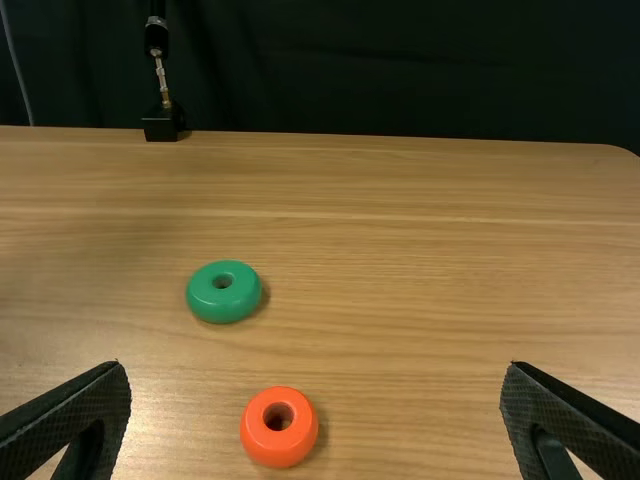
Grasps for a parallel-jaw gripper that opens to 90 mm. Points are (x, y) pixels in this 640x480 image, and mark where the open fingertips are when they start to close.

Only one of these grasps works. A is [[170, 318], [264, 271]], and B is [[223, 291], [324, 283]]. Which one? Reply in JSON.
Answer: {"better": "A", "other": "finger_hits_object"}

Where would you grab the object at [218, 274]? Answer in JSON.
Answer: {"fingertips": [[174, 307], [274, 288]]}

